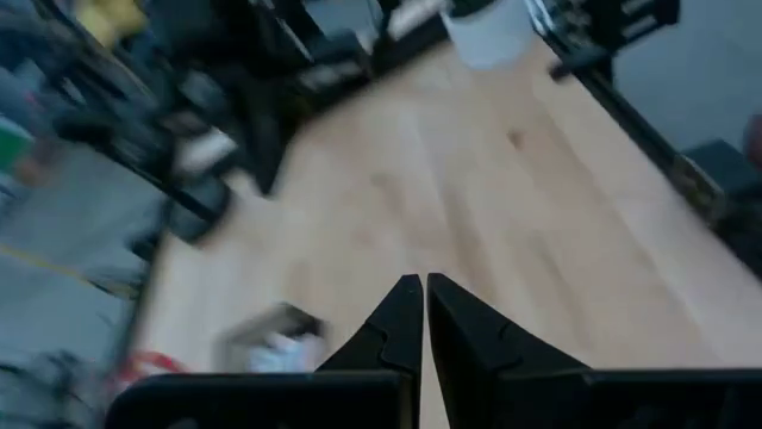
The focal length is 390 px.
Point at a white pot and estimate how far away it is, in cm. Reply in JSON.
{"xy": [488, 29], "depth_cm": 46.6}
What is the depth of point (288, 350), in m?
0.423
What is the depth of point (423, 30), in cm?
60.5
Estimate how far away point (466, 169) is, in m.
0.433
